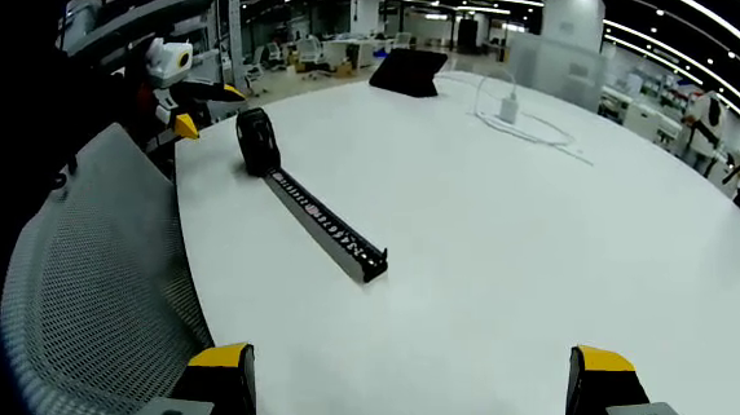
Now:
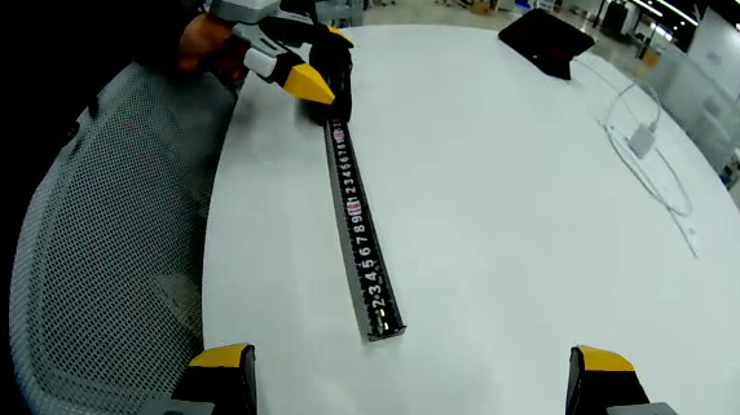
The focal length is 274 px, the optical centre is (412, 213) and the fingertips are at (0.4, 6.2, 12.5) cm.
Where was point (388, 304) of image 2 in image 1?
[366, 249]
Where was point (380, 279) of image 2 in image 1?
[353, 238]
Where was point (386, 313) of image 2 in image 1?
[368, 255]
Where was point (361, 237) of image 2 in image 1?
[326, 222]
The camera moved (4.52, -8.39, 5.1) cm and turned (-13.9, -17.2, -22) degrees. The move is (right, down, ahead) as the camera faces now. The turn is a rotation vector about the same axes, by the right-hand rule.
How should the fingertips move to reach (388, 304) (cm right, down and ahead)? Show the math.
Match in image 1: (366, 249)
Lens distortion: small
With the camera's turn undone = (366, 249) rotated by (13.9, 17.2, 22) degrees = (450, 179)
Parallax in y = 179 − 304 = -125 px
Pixels from centre = 179 − 213 = -34 px
Depth = (focal length × move down − pixels from centre × move ahead) ÷ parallax = (274 × (-8.39) − (-34) × 5.1) ÷ (-125) = (-2298.86 − (-173.4)) ÷ (-125) = -2125.46 ÷ (-125) = 17.0 cm
Right of the camera ≈ -1.5 cm
Down from the camera ≈ 5.9 cm
From the fingertips = (right, down, depth) − fingertips = (-1.5, 5.9, 17.0) − (0.4, 6.2, 12.5) = (-1.9, -0.3, 4.5) cm
If I closed now, would that point be between the fingertips? no
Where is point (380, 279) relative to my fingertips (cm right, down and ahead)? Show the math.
Match in image 1: (353, 238)
Lens distortion: small
With the camera's turn undone = (353, 238) rotated by (13.9, 17.2, 22) degrees = (442, 164)
Parallax in y = 164 − 279 = -115 px
Pixels from centre = 164 − 213 = -49 px
Depth = (focal length × move down − pixels from centre × move ahead) ÷ parallax = (274 × (-8.39) − (-49) × 5.1) ÷ (-115) = (-2298.86 − (-249.9)) ÷ (-115) = -2048.96 ÷ (-115) = 17.8 cm
Right of the camera = (x − centre x) × depth ÷ focal length = (380 − 412) × 17.8 ÷ 274 = -2.1 cm
Down from the camera = (y − centre y) × depth ÷ focal length = (279 − 213) × 17.8 ÷ 274 = 4.3 cm
From the fingertips = (right, down, depth) − fingertips = (-2.1, 4.3, 17.8) − (0.4, 6.2, 12.5) = (-2.5, -1.9, 5.3) cm
If I closed now, would that point be between the fingertips? no
